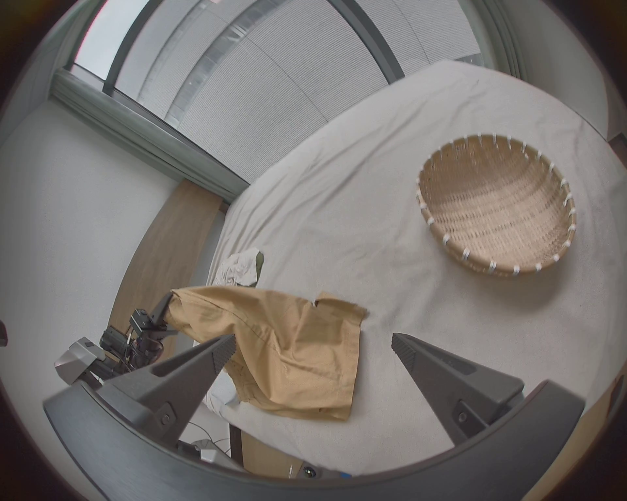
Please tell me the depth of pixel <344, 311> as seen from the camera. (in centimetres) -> 31.0 centimeters
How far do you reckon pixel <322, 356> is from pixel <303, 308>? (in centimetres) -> 9.8 centimeters
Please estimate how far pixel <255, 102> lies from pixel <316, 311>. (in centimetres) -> 127.8 centimeters
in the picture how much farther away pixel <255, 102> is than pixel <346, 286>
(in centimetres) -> 49.8 centimeters
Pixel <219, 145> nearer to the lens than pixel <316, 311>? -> No
